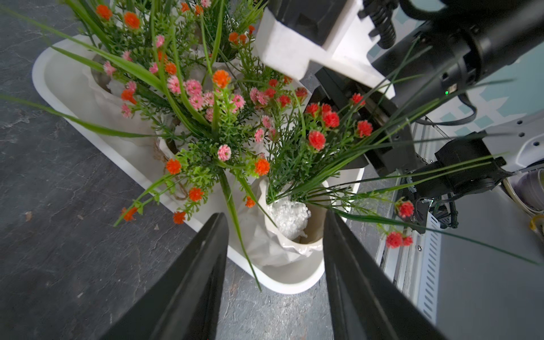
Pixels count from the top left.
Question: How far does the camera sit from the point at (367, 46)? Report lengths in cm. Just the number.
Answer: 11.4

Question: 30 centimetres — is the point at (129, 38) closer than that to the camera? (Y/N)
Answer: Y

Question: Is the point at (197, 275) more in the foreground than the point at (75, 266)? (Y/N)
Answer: Y

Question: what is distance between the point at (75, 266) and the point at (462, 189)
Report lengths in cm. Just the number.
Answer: 56.6

